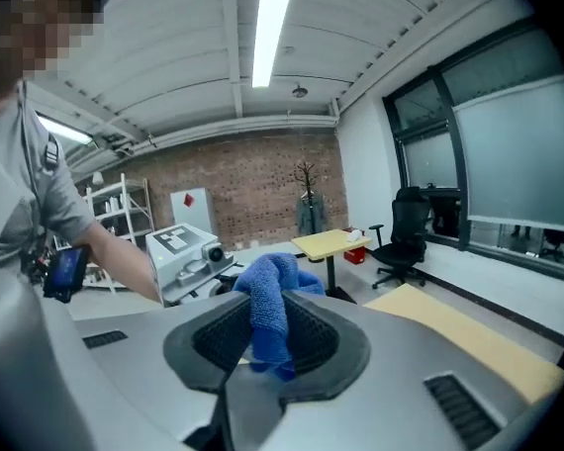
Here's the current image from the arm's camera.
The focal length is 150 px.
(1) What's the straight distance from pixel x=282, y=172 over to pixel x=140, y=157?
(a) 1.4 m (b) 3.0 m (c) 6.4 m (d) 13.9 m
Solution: b
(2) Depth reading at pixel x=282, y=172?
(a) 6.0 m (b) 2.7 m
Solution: b
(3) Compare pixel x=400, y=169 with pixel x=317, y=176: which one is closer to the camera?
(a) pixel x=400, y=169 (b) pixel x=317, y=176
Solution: a
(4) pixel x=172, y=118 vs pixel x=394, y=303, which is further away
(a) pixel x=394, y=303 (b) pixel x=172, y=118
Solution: b
